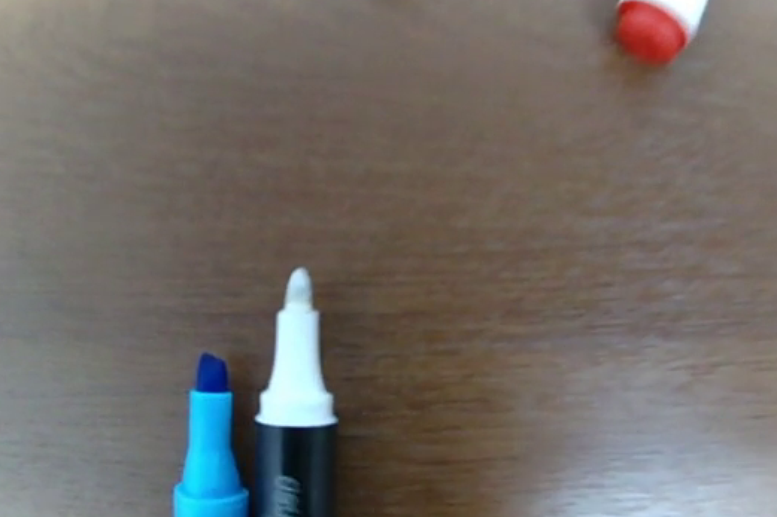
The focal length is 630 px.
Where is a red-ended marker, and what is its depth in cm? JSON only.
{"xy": [661, 6], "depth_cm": 10.0}
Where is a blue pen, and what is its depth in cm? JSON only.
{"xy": [209, 493], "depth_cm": 10.9}
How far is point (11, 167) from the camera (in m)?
0.129
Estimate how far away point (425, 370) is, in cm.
11.7
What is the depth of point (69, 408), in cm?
12.5
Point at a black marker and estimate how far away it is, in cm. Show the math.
Position in the image: (296, 422)
Endpoints: (256, 497), (332, 499)
Apparent size = √((332 − 256)² + (499 − 497)²) = 76 px
Real size ≈ 1.3 cm
Distance = focal length × real size / apparent size = 630 × 1.3 / 76 = 10.8 cm
